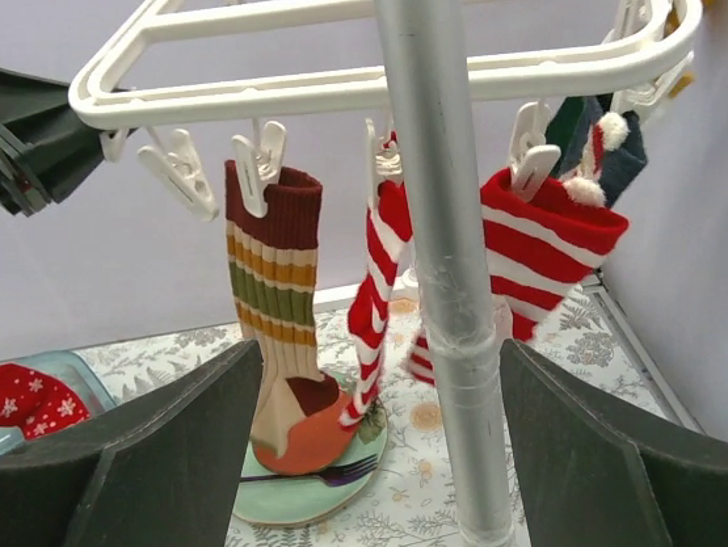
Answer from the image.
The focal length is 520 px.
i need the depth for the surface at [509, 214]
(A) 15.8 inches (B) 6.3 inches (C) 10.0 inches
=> (C) 10.0 inches
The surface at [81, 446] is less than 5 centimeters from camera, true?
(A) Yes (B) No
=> (B) No
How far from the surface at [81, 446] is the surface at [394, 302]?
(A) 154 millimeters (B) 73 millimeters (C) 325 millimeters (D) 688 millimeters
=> (D) 688 millimeters
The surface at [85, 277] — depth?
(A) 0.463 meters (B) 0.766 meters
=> (B) 0.766 meters
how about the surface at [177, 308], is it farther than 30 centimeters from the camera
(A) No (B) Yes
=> (B) Yes
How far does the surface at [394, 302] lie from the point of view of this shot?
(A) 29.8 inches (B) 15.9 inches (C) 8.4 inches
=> (A) 29.8 inches
